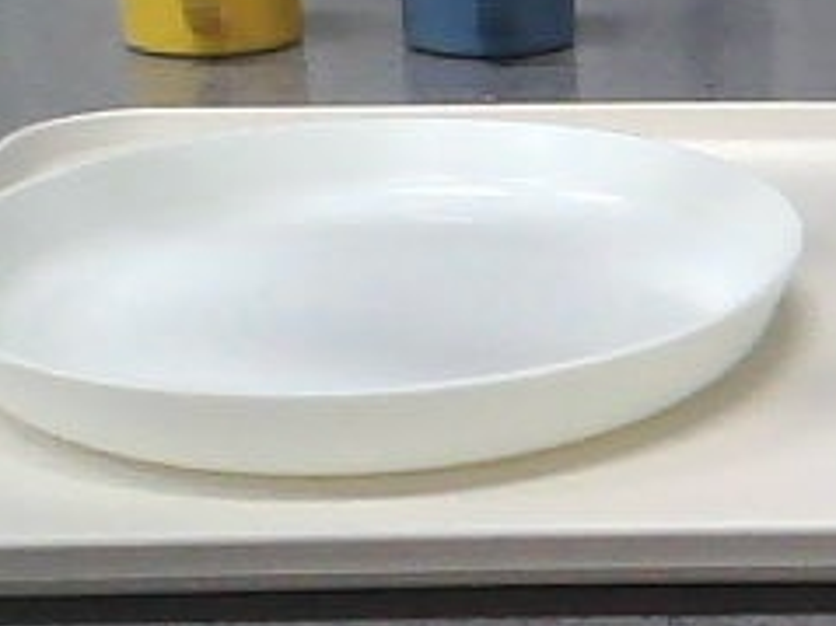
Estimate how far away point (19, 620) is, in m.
0.266
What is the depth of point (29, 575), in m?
0.260
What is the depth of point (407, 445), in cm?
29.4
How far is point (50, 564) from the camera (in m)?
0.259
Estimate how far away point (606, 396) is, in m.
0.306
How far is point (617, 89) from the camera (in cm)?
78.7
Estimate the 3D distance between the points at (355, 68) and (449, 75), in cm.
16.2
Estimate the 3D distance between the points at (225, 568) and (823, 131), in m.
0.288
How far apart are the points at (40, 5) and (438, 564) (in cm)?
61.3
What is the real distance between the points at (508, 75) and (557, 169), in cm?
20.3
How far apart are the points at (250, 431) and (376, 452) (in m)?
0.021
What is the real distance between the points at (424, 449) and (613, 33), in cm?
51.7
